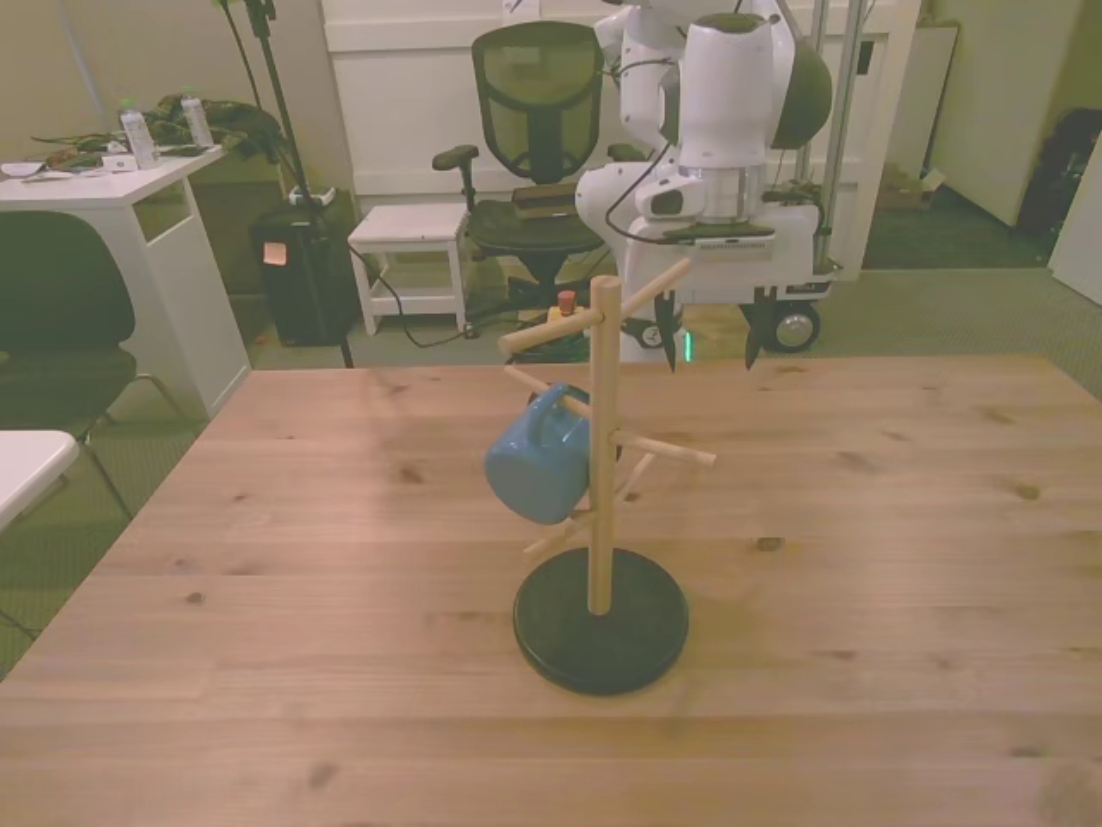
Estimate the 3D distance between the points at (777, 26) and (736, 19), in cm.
16.8
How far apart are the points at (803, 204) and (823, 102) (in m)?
0.110
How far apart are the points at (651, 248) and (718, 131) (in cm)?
12.9
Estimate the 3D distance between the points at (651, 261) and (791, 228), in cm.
14.3
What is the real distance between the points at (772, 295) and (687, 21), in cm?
37.4
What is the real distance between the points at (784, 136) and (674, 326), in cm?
22.8
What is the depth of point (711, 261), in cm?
71.0
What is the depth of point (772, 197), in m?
0.691
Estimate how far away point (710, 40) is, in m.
0.607
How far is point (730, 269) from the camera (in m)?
0.713
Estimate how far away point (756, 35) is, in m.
0.603
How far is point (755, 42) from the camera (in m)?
0.602
